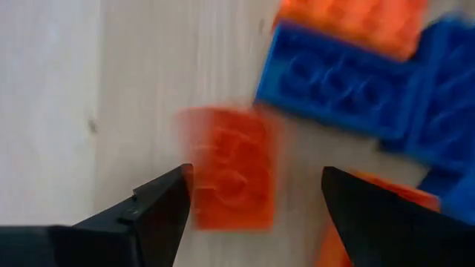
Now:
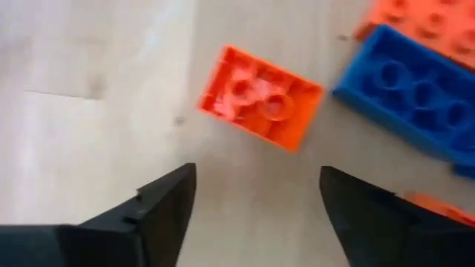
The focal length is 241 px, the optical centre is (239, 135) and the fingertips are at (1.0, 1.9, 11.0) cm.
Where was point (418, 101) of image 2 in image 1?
[337, 89]
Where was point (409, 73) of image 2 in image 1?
[321, 65]
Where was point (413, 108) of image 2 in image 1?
[332, 97]
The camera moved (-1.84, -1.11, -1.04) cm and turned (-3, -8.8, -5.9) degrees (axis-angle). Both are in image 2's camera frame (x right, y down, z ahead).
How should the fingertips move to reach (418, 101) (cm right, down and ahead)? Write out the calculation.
Same point in image 1: (337, 89)
Lens distortion: small
With the camera's turn undone = (337, 89) rotated by (3, 8.8, 5.9) degrees = (390, 85)
Disparity in x = 390 - 418 = -28 px
Pixels from centre = 390 - 239 = 151 px
Depth = (focal length * move right - pixels from centre * move ahead) / disparity = (241 * (-1.84) - 151 * (-1.04)) / (-28) = (-443.44 - (-157.04)) / (-28) = -286.4 / (-28) = 10.2 cm
Right of the camera = (x - centre x) * depth / focal length = (418 - 239) * 10.2 / 241 = 7.6 cm
Down from the camera = (y - centre y) * depth / focal length = (101 - 135) * 10.2 / 241 = -1.4 cm
From the fingertips = (right, down, depth) - fingertips = (7.6, -1.4, 10.2) - (1.0, 1.9, 11.0) = (6.6, -3.3, -0.8) cm
If I closed now, would that point be between the fingertips? no
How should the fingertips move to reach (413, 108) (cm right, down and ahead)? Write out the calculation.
Same point in image 1: (332, 97)
Lens distortion: small
With the camera's turn undone = (332, 97) rotated by (3, 8.8, 5.9) degrees = (383, 93)
Disparity in x = 383 - 413 = -30 px
Pixels from centre = 383 - 239 = 144 px
Depth = (focal length * move right - pixels from centre * move ahead) / disparity = (241 * (-1.84) - 144 * (-1.04)) / (-30) = (-443.44 - (-149.76)) / (-30) = -293.68 / (-30) = 9.8 cm
Right of the camera = (x - centre x) * depth / focal length = (413 - 239) * 9.8 / 241 = 7.1 cm
Down from the camera = (y - centre y) * depth / focal length = (108 - 135) * 9.8 / 241 = -1.1 cm
From the fingertips = (right, down, depth) - fingertips = (7.1, -1.1, 9.8) - (1.0, 1.9, 11.0) = (6.1, -3.0, -1.2) cm
If I closed now, would that point be between the fingertips? no
